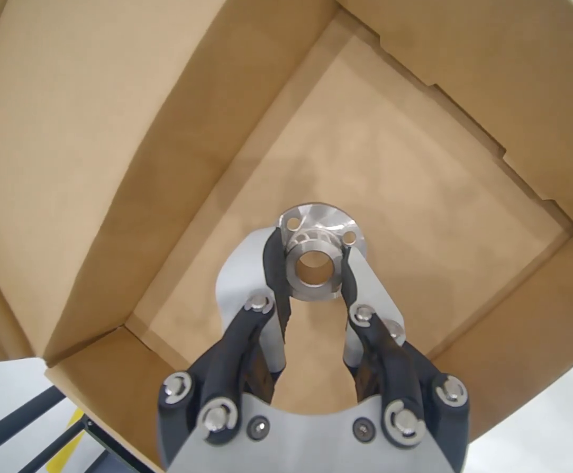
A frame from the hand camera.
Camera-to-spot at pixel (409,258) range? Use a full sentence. From the viewpoint of this photo, the spot at pixel (409,258) is 16.2 cm away.
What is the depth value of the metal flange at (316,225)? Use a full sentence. The distance between the lens and the metal flange at (316,225) is 13.5 cm.
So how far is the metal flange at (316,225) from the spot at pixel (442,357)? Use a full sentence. The straight-line distance between the metal flange at (316,225) and the spot at pixel (442,357) is 13.2 cm.
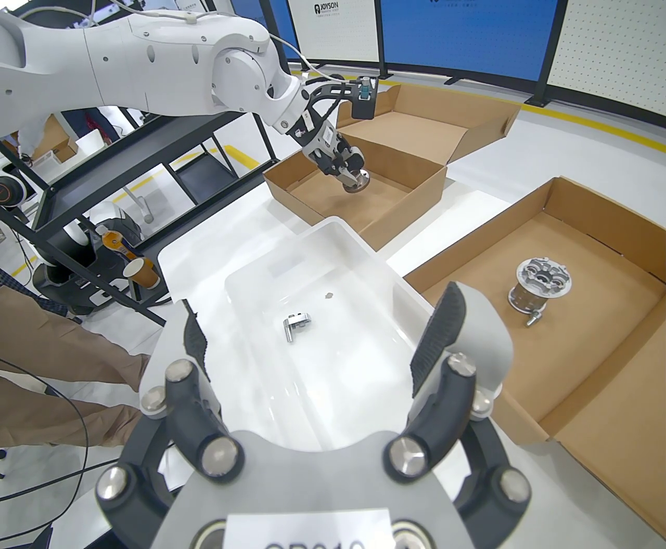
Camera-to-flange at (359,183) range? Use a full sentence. From the viewpoint of this photo, the flange at (359,183) is 50.2 cm away.
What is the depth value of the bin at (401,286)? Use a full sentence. The distance between the lens and the bin at (401,286) is 28.8 cm.
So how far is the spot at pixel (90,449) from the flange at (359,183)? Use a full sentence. The straight-line distance between the spot at pixel (90,449) and the flange at (359,183) is 159.2 cm.
